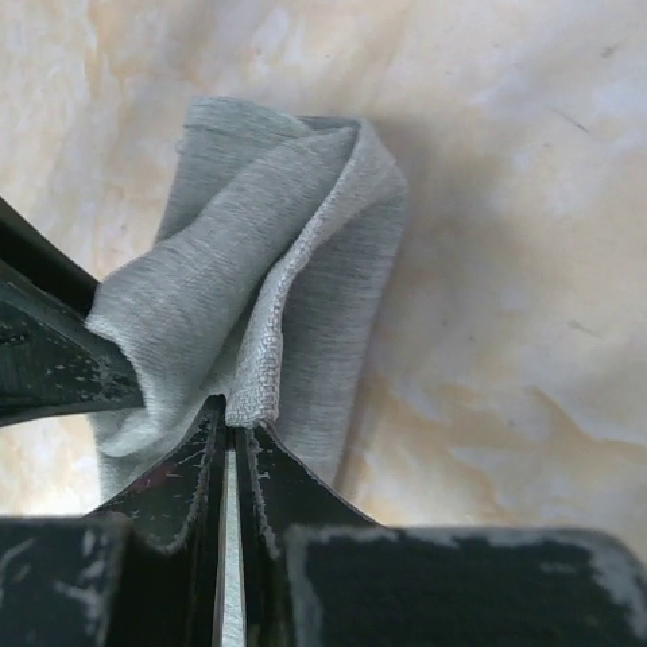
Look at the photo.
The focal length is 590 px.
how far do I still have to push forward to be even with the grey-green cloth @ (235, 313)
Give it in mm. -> 20 millimeters
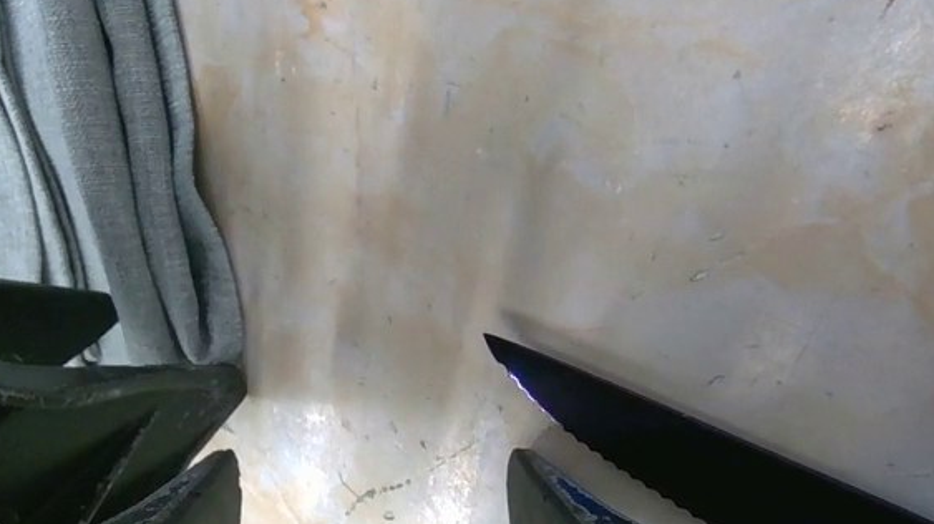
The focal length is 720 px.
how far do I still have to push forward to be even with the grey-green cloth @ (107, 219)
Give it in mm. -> 81 millimeters
